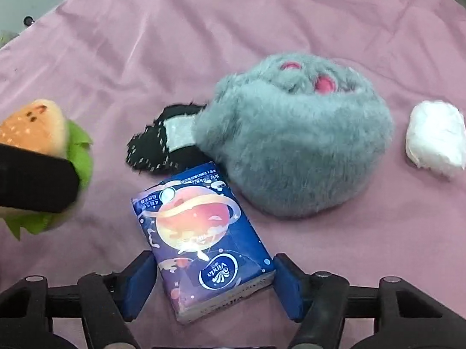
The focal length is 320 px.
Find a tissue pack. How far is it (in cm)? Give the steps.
Position in the image: (213, 260)
Opposite edges: (156, 260), (247, 219)
Size in pixels = √((247 - 156)² + (260 - 219)²) = 100 px
Physical size ≈ 4.4 cm
Depth = focal length × physical size / size in pixels = 320 × 4.4 / 100 = 14.1 cm
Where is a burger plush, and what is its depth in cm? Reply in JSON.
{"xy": [39, 128], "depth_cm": 9.8}
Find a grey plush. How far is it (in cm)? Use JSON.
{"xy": [296, 149], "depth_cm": 13.8}
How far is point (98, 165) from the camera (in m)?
0.215
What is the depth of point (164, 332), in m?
0.153
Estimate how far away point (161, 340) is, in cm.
15.1
